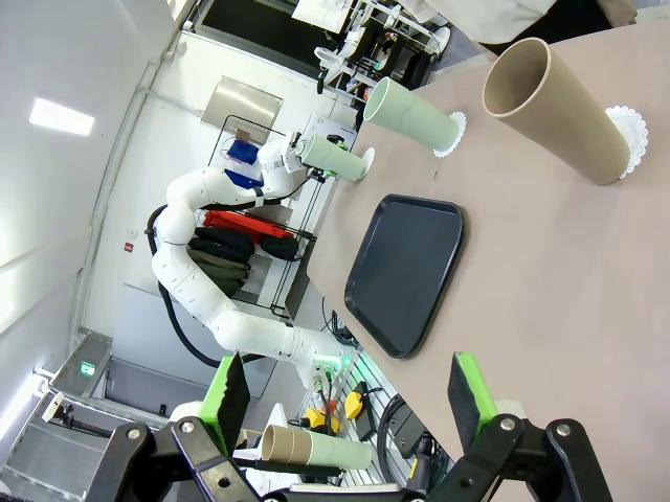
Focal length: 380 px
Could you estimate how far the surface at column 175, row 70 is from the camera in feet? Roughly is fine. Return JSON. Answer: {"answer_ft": 12}
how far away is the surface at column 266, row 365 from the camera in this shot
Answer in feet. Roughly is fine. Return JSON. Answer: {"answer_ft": 14}
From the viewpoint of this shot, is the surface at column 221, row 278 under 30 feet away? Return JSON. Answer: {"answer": true}
